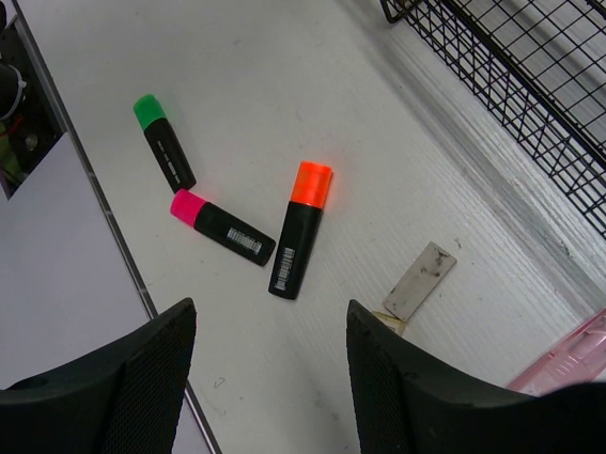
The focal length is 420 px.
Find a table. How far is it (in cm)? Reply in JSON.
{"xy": [267, 87], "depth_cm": 35.8}
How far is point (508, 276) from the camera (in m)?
0.265
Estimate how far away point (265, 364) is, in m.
0.336
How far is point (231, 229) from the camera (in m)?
0.346
